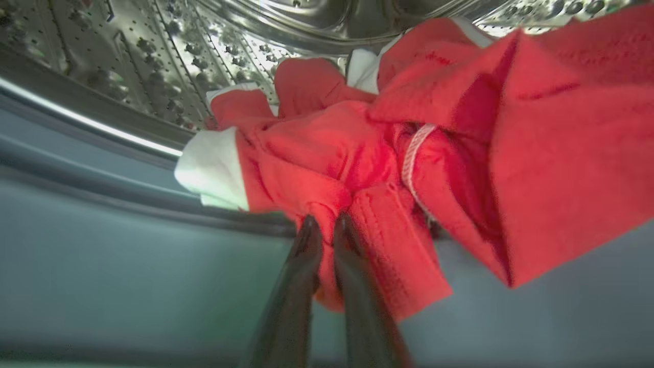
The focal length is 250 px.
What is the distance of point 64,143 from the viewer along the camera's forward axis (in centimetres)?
11.4

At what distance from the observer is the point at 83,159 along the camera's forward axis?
0.116m

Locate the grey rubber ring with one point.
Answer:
(102, 245)

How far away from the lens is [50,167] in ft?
0.355

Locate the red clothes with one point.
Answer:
[459,127]

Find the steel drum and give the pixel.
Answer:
(168, 61)

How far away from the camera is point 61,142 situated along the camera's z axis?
11.4 centimetres

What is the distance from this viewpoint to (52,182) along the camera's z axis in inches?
4.20
